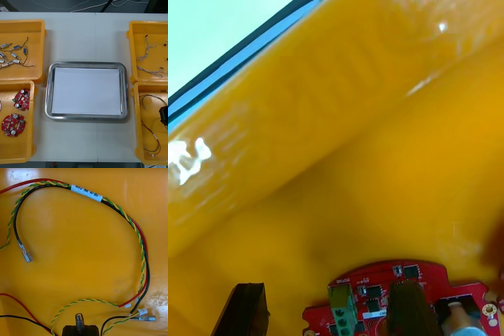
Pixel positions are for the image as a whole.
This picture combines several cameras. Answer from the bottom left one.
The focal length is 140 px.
- Would you say the surface at column 32, row 285 lies more than 9 inches from where the camera is? (yes/no)
- no
- Pick the nearer of the surface at column 26, row 321 and the surface at column 151, row 299.
- The surface at column 151, row 299 is closest.
- How far away from the viewer does the surface at column 123, row 230 sit?
- Roughly 4.3 inches from the viewpoint.
- How far is the surface at column 140, row 288 from where the picture was taken?
- 4.7 inches.
- depth from camera for the surface at column 91, row 261
- The camera is 4.8 inches from the surface at column 91, row 261.
- What depth would a depth sensor at the camera report for the surface at column 132, row 244?
- I'd estimate 4.4 inches.
- need distance the surface at column 32, row 285 to the surface at column 140, row 288
- Around 4.1 inches.
- What distance is there between the surface at column 123, row 230 and the surface at column 26, row 321?
- 5.7 inches or so.
